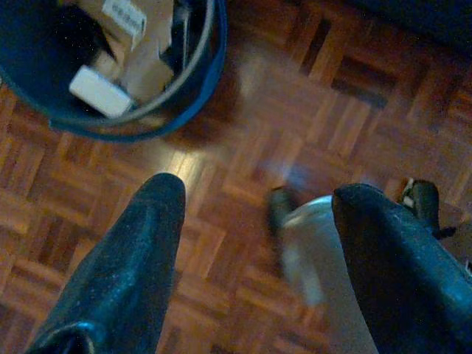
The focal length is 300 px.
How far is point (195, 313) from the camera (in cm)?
66.9
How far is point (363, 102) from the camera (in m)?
0.618
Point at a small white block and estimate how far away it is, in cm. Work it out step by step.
Location: (89, 86)
Endpoints: (92, 106), (109, 81)
Span in pixels = sqrt((109 - 92)^2 + (106 - 81)^2) = 30 px
Real span: about 4.4 cm
Distance = focal length * real span / span in pixels = 300 * 4.4 / 30 = 44.0 cm
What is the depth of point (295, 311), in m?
0.653
